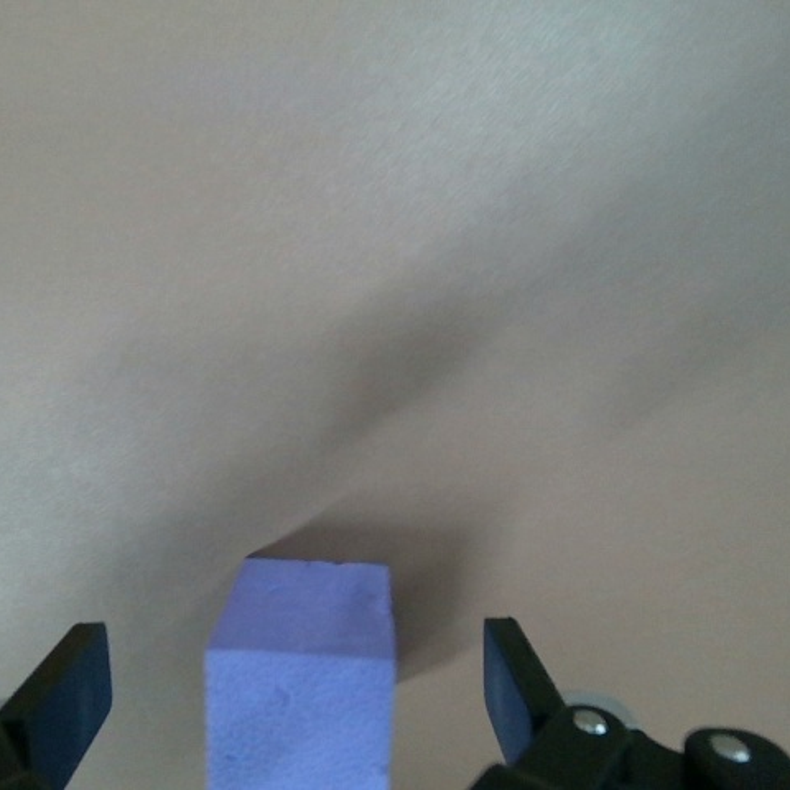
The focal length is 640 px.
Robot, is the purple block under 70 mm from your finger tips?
Yes.
